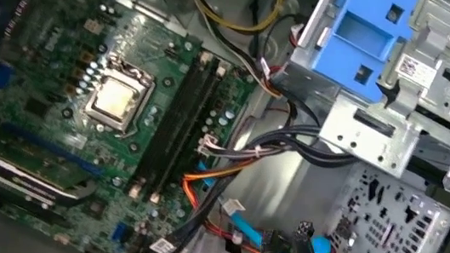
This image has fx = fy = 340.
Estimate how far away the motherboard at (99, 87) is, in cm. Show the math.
Actual span ≈ 24.2 cm
Edge pixels: (29, 225), (139, 12)
Apparent span = √((139 - 29)² + (225 - 12)²) = 240 px
Distance from the camera = focal length · actual span / apparent span = 340 · 24.2 / 240 = 34.3 cm
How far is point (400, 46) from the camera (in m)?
0.216
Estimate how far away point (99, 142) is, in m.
0.341
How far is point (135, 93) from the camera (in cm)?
33.9
